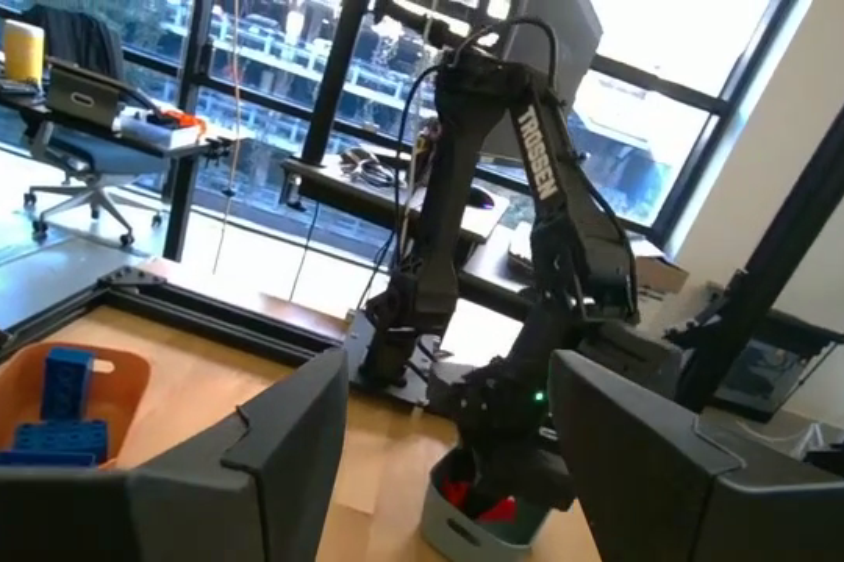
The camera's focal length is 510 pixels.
fingertips to the blue block at (x=71, y=361) under 0.2 m? No.
